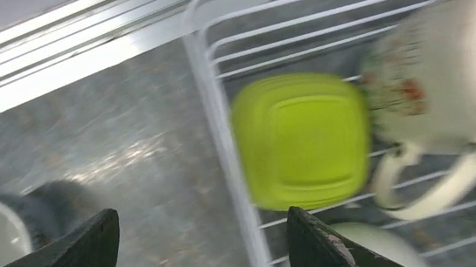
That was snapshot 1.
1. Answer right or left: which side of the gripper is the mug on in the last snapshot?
Right.
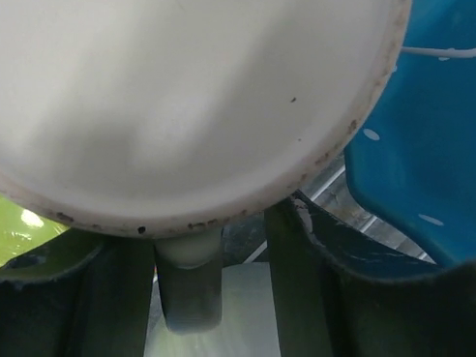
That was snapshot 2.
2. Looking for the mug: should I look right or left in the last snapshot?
Left.
